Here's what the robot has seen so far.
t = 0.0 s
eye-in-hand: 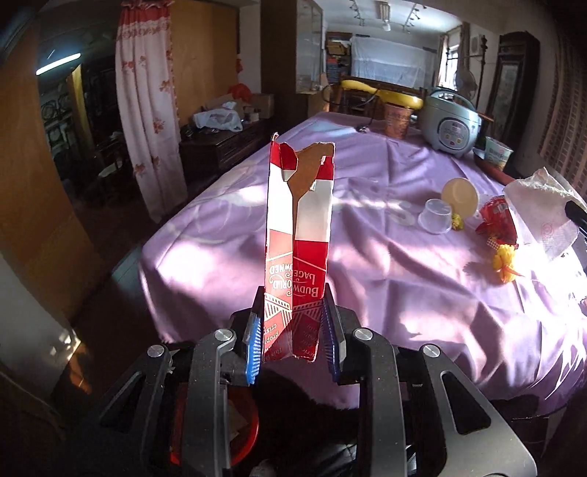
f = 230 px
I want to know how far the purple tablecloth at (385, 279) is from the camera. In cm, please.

21.9 centimetres

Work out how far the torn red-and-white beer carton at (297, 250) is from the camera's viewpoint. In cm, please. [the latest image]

10.8 centimetres

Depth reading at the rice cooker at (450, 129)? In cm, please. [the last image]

51.9 centimetres

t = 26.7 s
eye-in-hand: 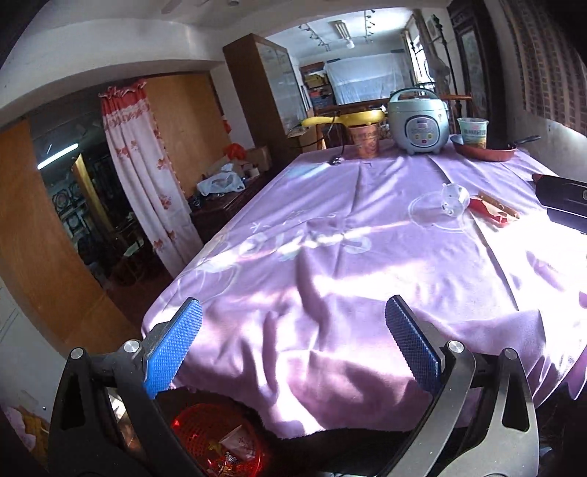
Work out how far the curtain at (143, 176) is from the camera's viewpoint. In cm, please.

144.5 centimetres

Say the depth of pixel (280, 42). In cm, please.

271.9 centimetres

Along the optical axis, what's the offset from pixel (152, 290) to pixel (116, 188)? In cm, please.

72.5 centimetres

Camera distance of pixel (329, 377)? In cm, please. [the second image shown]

16.6 centimetres

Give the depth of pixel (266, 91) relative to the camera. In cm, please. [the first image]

215.7 centimetres

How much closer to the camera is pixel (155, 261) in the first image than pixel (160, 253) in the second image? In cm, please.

140.6 centimetres

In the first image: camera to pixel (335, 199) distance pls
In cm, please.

34.3 centimetres

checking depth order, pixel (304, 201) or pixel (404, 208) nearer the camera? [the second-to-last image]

pixel (304, 201)

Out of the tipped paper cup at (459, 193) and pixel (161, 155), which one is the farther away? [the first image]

pixel (161, 155)

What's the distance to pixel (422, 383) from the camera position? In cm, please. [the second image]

6.2 centimetres

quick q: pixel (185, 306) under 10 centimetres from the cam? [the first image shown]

no

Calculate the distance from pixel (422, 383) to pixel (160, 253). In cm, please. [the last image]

195.0 centimetres

